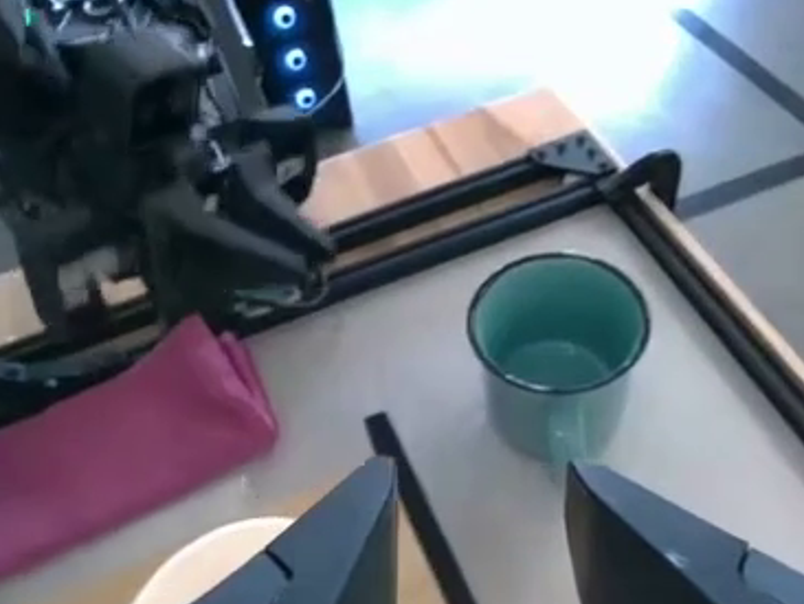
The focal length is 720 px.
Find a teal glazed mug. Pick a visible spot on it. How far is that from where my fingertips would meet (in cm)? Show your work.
Where the fingertips would meet: at (498, 489), depth ≈ 10.9 cm
Teal glazed mug: at (559, 312), depth ≈ 50.6 cm
Forward = object depth - fingertip depth = 50.6 - 10.9 = 39.7 cm
Right of the fingertips ≈ 8.1 cm
Down from the fingertips ≈ -5.7 cm
Distance = sqrt(forward^2 + right^2 + down^2) = sqrt(39.7^2 + 8.1^2 + (-5.7)^2) = 40.9 cm
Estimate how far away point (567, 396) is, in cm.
41.9
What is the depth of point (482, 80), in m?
2.244
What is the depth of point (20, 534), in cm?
49.4
